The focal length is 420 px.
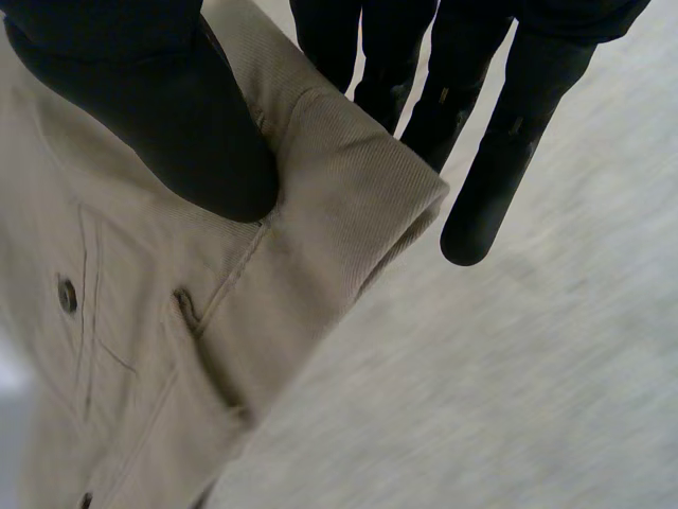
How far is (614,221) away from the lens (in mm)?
558

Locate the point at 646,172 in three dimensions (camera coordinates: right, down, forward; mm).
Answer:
(430, -109, 570)

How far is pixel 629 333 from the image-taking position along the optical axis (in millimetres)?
522

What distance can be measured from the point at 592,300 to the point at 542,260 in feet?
0.26

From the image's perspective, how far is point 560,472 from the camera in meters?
0.49

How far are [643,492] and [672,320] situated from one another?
0.681 feet

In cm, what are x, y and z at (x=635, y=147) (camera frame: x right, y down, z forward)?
(42.0, -14.4, 57.8)

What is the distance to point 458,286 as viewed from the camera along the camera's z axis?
55.2 cm

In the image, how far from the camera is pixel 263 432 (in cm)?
52.1

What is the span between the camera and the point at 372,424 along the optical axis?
1.690 ft

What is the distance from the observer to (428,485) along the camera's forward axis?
49.3 cm

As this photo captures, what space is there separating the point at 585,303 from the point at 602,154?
0.21 metres

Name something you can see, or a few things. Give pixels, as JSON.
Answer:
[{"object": "small button", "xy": [66, 296]}, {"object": "shorts", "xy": [160, 350]}]

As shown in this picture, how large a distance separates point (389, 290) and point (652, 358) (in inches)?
13.16

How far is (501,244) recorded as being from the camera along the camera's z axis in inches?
22.09
